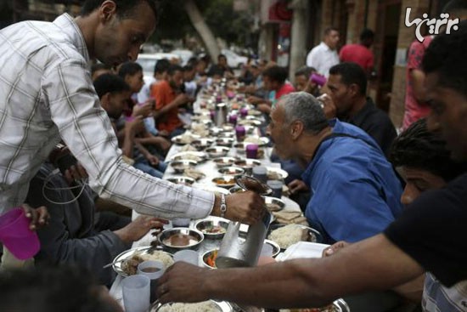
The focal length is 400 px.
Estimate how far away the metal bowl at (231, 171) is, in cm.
379.1
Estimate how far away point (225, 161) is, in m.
4.113
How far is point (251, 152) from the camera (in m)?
4.250
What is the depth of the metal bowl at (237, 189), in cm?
279.3
